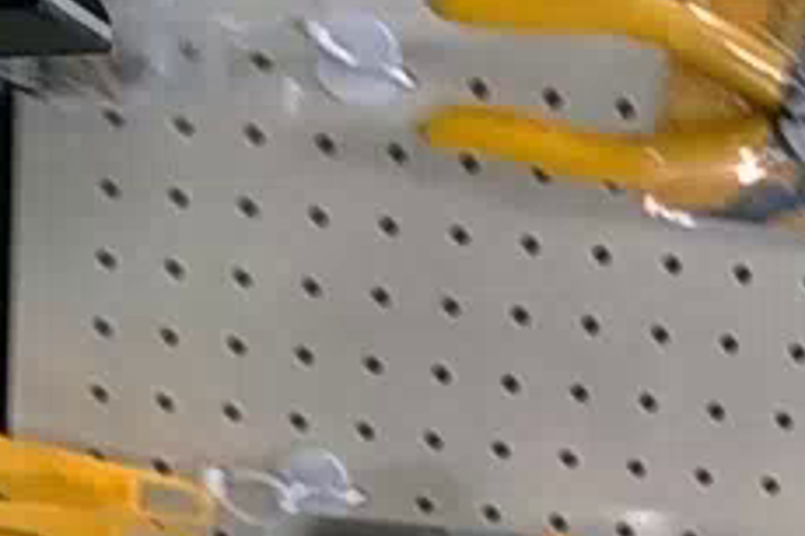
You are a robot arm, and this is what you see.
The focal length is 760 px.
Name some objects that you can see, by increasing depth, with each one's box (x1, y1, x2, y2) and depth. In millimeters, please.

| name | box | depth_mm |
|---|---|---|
| metal pegboard hook | [298, 14, 416, 105] | 298 |
| metal pegboard hook | [203, 448, 368, 525] | 326 |

